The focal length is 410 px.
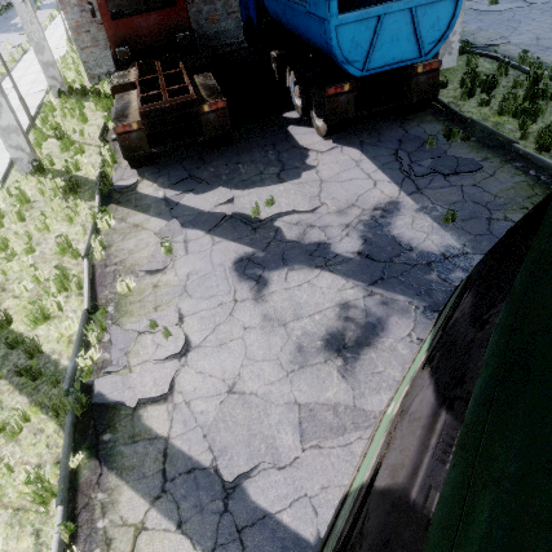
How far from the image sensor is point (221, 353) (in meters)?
6.08

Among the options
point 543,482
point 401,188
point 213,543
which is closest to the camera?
point 543,482

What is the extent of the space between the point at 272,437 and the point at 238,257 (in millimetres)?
3288

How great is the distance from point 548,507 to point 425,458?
1.21 m

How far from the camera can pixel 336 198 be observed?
28.0ft

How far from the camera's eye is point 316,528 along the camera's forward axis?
4.54m

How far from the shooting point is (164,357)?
19.9 feet

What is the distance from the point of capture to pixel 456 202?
8.05m

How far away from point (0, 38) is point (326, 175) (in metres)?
35.5

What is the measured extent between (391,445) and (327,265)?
189 inches

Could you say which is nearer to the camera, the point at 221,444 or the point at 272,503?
the point at 272,503

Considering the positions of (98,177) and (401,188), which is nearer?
(401,188)

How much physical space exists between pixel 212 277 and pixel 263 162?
3969mm

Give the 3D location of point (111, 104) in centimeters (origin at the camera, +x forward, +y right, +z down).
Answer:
(1402, -604, -634)

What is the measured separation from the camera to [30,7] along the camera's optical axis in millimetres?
13531

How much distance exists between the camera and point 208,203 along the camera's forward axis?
8820 mm

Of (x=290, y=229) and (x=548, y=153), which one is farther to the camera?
(x=548, y=153)

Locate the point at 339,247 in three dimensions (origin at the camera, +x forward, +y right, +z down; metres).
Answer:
(7.46, 1.08, -0.53)

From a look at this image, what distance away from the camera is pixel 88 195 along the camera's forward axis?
31.8 ft

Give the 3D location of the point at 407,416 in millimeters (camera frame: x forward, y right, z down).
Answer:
(2602, 736, 790)

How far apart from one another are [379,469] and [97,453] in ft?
13.8

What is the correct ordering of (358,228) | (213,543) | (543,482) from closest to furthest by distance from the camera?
(543,482) < (213,543) < (358,228)

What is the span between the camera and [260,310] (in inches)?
259
